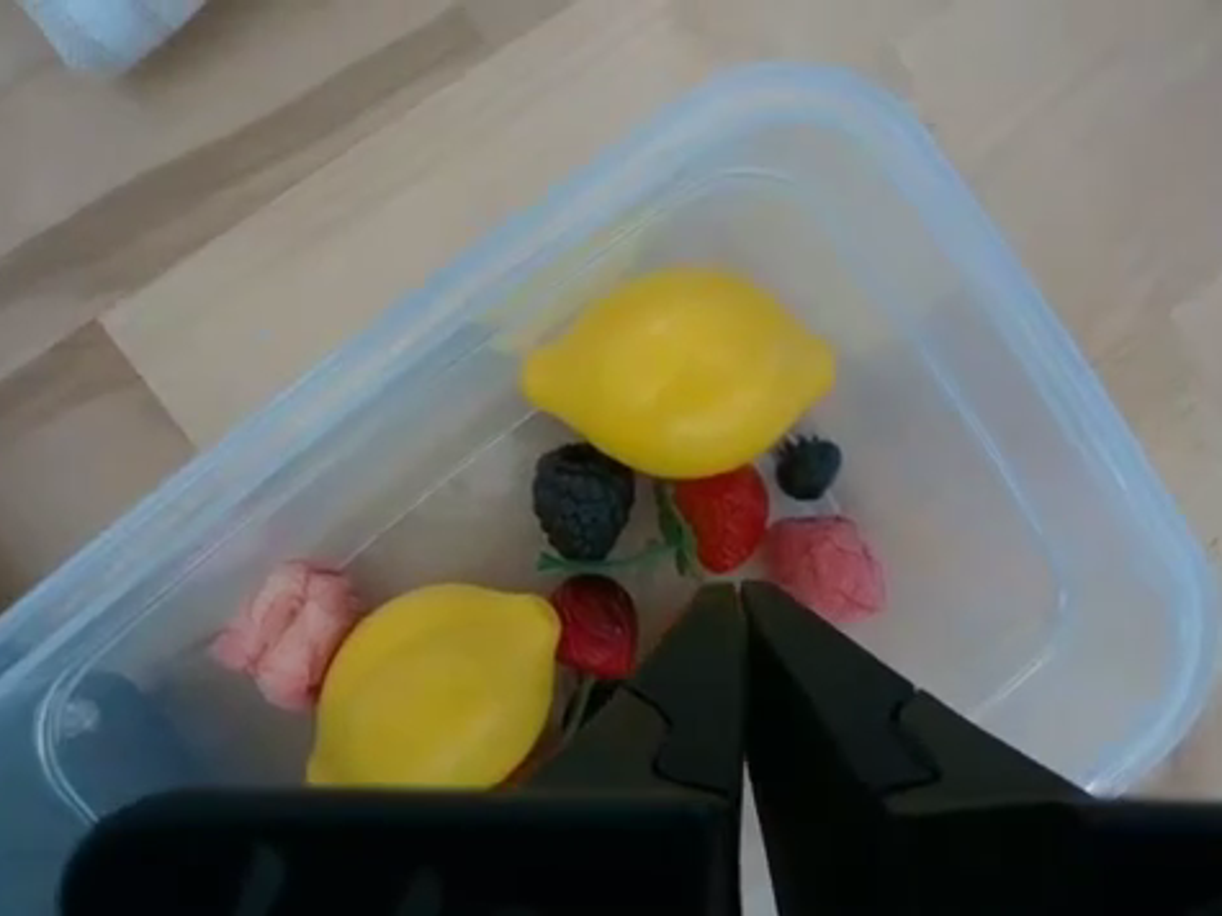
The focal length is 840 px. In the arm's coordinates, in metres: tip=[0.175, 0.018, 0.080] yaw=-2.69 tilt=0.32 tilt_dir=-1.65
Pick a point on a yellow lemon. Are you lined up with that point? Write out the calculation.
Yellow lemon: pixel (685, 371)
Where the gripper would land: (626, 532)
Error right in the picture: about 0.009 m
Error up in the picture: about 0.035 m
Picture right, in the arm's axes = (cos(yaw), sin(yaw)) = (cos(-2.69), sin(-2.69)) = (-0.900, -0.436)
Picture up, in the arm's axes = (-sin(yaw), cos(yaw)) = (0.436, -0.900)
Move = error right * picture right + error up * picture up = 0.009 * (-0.900, -0.436) + 0.035 * (0.436, -0.900) = (0.007, -0.035) m
New position = tip + move = (0.175, 0.018) + (0.007, -0.035) = (0.182, -0.017) m
Length of the move = sqrt(0.007^2 + (-0.035)^2) = 0.036 m
Lined up (within 0.02 m)? 0.036 >= 0.02, so no
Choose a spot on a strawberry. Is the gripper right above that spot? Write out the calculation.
Strawberry: pixel (592, 603)
Where the gripper would land: (626, 532)
Error right in the picture: about -0.007 m
Error up in the picture: about -0.015 m
Picture right, in the arm's axes = (cos(yaw), sin(yaw)) = (cos(-2.69), sin(-2.69)) = (-0.900, -0.436)
Picture up, in the arm's axes = (-sin(yaw), cos(yaw)) = (0.436, -0.900)
Move = error right * picture right + error up * picture up = -0.007 * (-0.900, -0.436) + (-0.015) * (0.436, -0.900) = (0.000, 0.017) m
New position = tip + move = (0.175, 0.018) + (0.000, 0.017) = (0.175, 0.035) m
Length of the move = sqrt(0.000^2 + 0.017^2) = 0.017 m
Lined up (within 0.02 m)? 0.017 < 0.02, so yes
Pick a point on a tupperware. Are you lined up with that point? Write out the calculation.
Tupperware: pixel (788, 181)
Where the gripper would land: (626, 532)
Error right in the picture: about 0.042 m
Error up in the picture: about 0.082 m
Picture right, in the arm's axes = (cos(yaw), sin(yaw)) = (cos(-2.69), sin(-2.69)) = (-0.900, -0.436)
Picture up, in the arm's axes = (-sin(yaw), cos(yaw)) = (0.436, -0.900)
Move = error right * picture right + error up * picture up = 0.042 * (-0.900, -0.436) + 0.082 * (0.436, -0.900) = (-0.002, -0.092) m
New position = tip + move = (0.175, 0.018) + (-0.002, -0.092) = (0.173, -0.074) m
Length of the move = sqrt((-0.002)^2 + (-0.092)^2) = 0.092 m
Lined up (within 0.02 m)? 0.092 >= 0.02, so no
